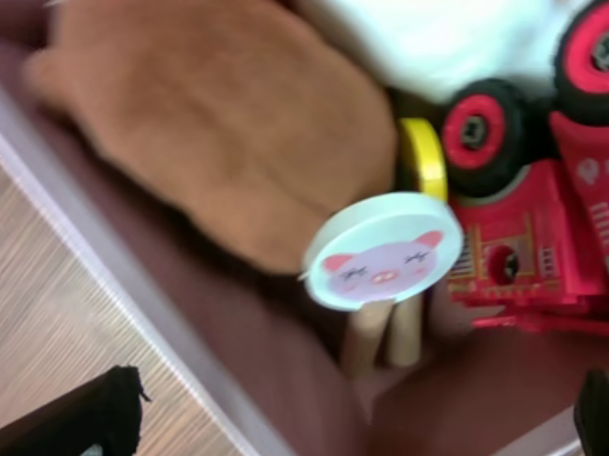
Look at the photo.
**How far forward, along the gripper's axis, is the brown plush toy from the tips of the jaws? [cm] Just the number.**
3.6

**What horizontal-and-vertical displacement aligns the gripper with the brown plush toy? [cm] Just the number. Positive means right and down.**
[-3.3, -5.4]

